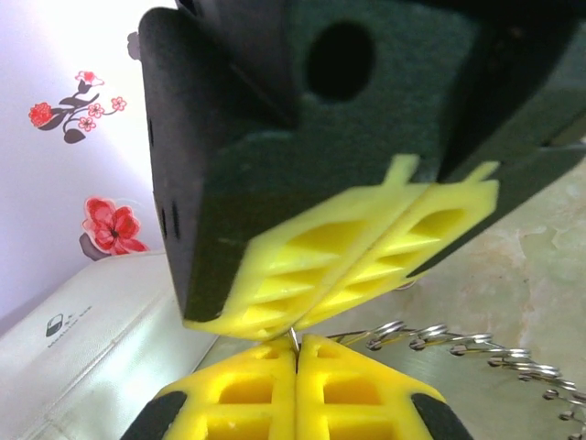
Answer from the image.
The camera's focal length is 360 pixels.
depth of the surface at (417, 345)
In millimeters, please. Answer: 288 mm
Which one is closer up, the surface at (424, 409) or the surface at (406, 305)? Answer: The surface at (424, 409)
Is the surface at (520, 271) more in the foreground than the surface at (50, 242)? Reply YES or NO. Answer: YES
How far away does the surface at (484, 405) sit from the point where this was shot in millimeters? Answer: 230 mm
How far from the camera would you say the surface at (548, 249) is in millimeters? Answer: 315 mm
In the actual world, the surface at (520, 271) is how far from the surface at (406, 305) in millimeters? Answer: 100 mm
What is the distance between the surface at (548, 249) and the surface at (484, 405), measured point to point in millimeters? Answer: 163 mm
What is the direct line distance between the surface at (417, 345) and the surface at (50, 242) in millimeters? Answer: 492 mm
